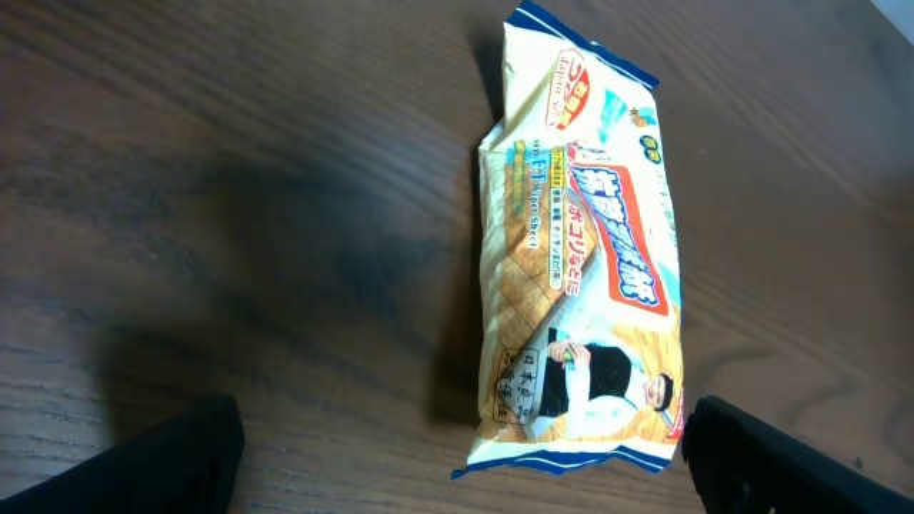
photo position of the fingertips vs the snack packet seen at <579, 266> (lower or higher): lower
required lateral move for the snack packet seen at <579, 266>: right
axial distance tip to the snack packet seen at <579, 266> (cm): 9.2
